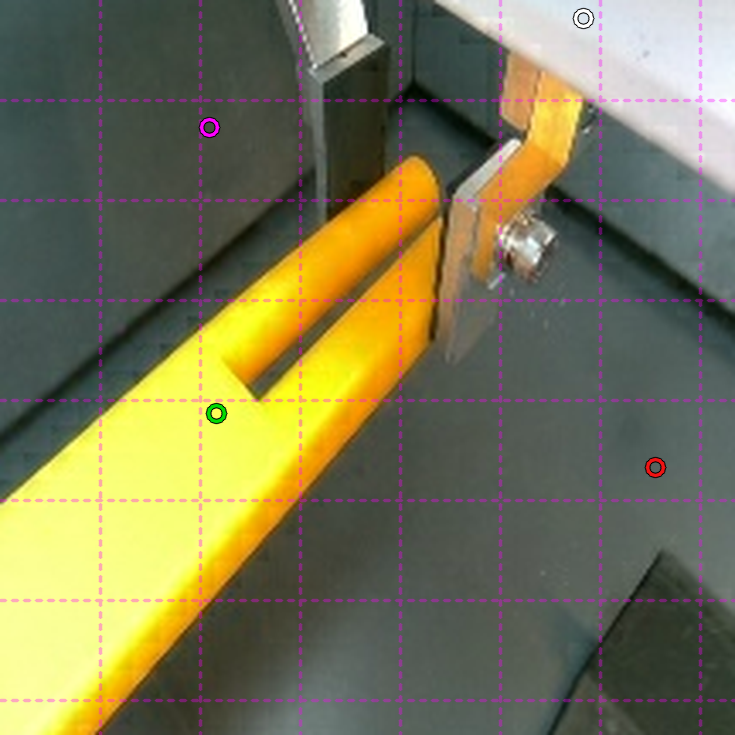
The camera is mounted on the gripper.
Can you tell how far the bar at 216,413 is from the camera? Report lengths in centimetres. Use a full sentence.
The z-distance from the camera to the bar at 216,413 is 11.5 centimetres.
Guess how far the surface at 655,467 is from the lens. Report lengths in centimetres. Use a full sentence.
The depth at the surface at 655,467 is 21.8 centimetres.
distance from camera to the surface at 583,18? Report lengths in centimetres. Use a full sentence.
Seen from the camera, the surface at 583,18 lies at a depth of 6.8 centimetres.
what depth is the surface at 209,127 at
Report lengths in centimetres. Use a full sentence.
The z-distance from the camera to the surface at 209,127 is 25.2 centimetres.
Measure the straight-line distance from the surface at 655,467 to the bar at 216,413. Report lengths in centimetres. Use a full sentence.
The vector from the surface at 655,467 to the bar at 216,413 has a length of 18.5 centimetres.
